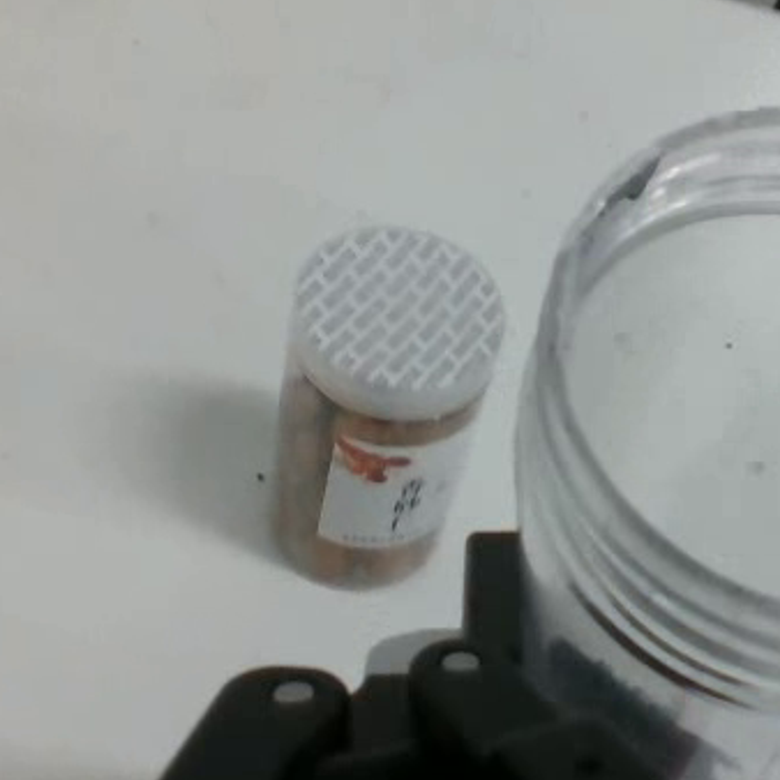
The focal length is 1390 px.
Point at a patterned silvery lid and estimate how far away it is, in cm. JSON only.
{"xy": [400, 317], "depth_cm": 41.1}
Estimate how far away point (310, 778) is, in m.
0.132
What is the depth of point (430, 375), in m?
0.399
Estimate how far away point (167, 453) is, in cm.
50.4
